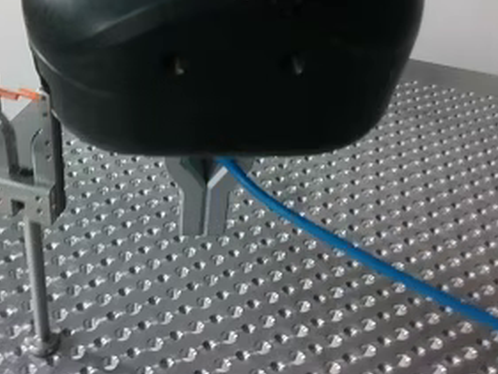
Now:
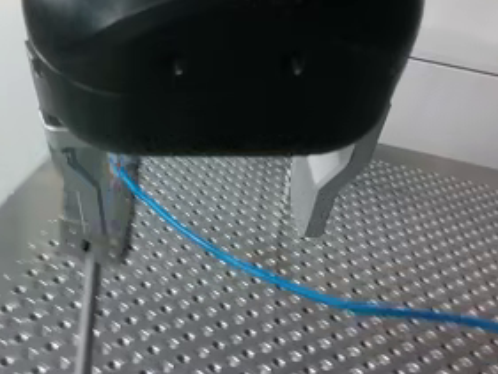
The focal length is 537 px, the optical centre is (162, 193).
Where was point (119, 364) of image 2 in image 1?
[87, 305]
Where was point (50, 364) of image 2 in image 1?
[18, 306]
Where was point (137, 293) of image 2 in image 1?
[116, 233]
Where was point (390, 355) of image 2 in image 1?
[377, 297]
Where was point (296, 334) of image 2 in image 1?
[279, 274]
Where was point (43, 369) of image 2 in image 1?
[10, 311]
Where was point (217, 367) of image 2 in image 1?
[188, 310]
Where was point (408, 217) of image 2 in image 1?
[428, 142]
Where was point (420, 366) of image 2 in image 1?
[409, 308]
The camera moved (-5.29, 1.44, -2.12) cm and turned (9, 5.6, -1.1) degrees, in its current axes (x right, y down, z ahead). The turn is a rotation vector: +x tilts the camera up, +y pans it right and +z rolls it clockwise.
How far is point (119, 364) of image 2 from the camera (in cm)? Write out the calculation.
Same point in image 1: (87, 305)
Lens distortion: small
Corrected for the turn = (87, 305) rotated by (-9, -5.6, 1.1) degrees = (24, 398)
Disparity in x = 24 − 119 = -95 px
Pixels from centre = 24 − 162 = -138 px
Depth = (focal length × move right − pixels from centre × move ahead) / disparity = (537 × (-5.29) − (-138) × (-2.12)) / (-95) = (-2840.73 − 292.56) / (-95) = -3133.29 / (-95) = 33.0 cm
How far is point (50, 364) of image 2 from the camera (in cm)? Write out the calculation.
Same point in image 1: (18, 306)
Lens distortion: small
Corrected for the turn = (18, 306) rotated by (-9, -5.6, 1.1) degrees = (-52, 400)
Disparity in x = -52 − 50 = -102 px
Pixels from centre = -52 − 162 = -214 px
Depth = (focal length × move right − pixels from centre × move ahead) / disparity = (537 × (-5.29) − (-214) × (-2.12)) / (-102) = (-2840.73 − 453.68) / (-102) = -3294.41 / (-102) = 32.3 cm
